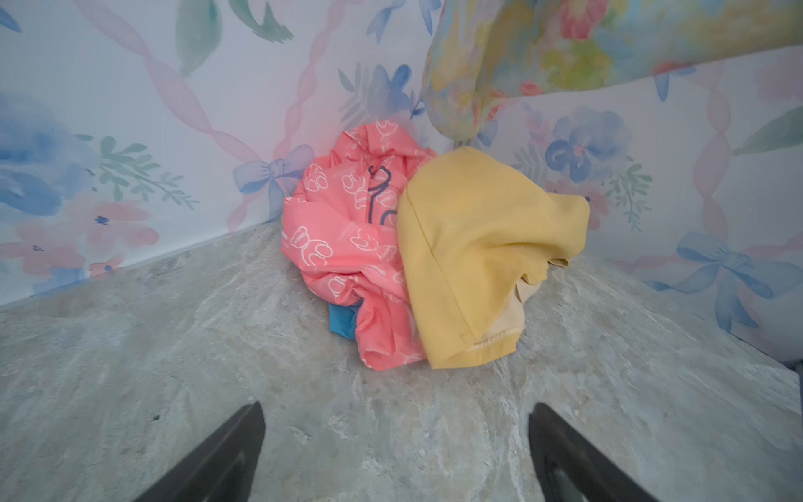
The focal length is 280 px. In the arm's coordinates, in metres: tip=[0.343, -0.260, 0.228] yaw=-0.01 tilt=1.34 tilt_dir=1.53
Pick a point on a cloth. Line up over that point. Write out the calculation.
Cloth: at (483, 227)
Going straight down, the gripper lands: below the image
Offset right in the image ≈ 0.129 m
Offset up in the image ≈ 0.256 m
Image right, in the arm's axes = (cos(yaw), sin(yaw)) = (cos(-0.01), sin(-0.01)) = (1.000, -0.010)
Image up, in the arm's axes = (-sin(yaw), cos(yaw)) = (0.010, 1.000)
Move = offset right * image right + offset up * image up = 0.129 * (1.000, -0.010) + 0.256 * (0.010, 1.000) = (0.132, 0.255) m
Goal = tip + move = (0.343, -0.260) + (0.132, 0.255) = (0.475, -0.005) m
Distance to move = sqrt(0.132^2 + 0.255^2) = 0.287 m
Lined up before the move (within 0.02 m)? 0.287 >= 0.02, so no
